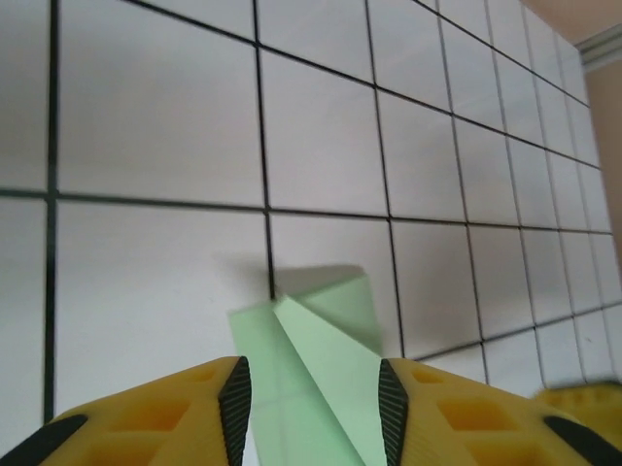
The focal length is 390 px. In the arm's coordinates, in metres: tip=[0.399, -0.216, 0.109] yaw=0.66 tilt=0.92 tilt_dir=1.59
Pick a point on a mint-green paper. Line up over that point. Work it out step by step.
Mint-green paper: pixel (318, 408)
Going straight down, the gripper lands at: (174, 351)
Offset right in the picture ~ 0.083 m
Offset up in the picture ~ -0.034 m
Picture right, in the arm's axes = (cos(yaw), sin(yaw)) = (cos(0.66), sin(0.66)) = (0.790, 0.613)
Picture up, in the arm's axes = (-sin(yaw), cos(yaw)) = (-0.613, 0.790)
Move = offset right * picture right + offset up * picture up = 0.083 * (0.790, 0.613) + (-0.034) * (-0.613, 0.790) = (0.086, 0.024) m
Goal = tip + move = (0.399, -0.216) + (0.086, 0.024) = (0.485, -0.192) m
Length of the move = sqrt(0.086**2 + 0.024**2) = 0.089 m
Lined up already (within 0.02 m)? 0.089 >= 0.02, so no
